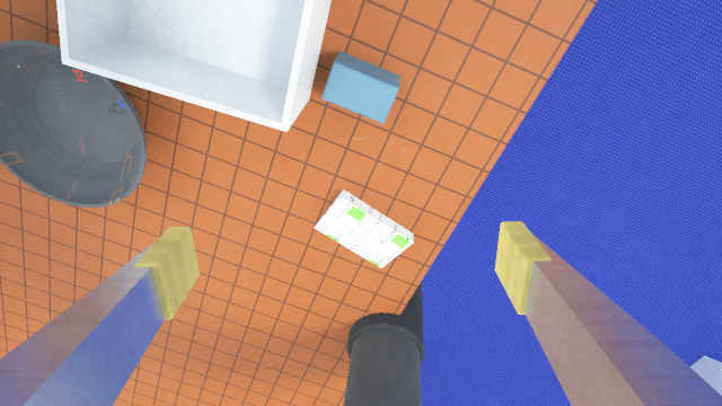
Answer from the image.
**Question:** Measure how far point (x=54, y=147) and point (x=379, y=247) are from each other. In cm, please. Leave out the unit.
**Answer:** 33.0

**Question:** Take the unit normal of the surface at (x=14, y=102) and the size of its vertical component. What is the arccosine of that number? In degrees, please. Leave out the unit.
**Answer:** 50

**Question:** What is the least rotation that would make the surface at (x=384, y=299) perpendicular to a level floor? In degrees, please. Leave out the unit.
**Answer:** 90

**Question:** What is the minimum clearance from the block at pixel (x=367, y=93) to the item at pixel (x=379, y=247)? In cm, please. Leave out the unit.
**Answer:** 9.0

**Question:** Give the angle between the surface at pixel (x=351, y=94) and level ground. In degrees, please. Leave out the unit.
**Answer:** 0

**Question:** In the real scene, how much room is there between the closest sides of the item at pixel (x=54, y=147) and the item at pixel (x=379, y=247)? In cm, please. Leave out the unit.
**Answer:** 16.5

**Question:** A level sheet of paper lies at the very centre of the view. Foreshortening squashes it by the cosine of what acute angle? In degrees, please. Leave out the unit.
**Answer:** 31

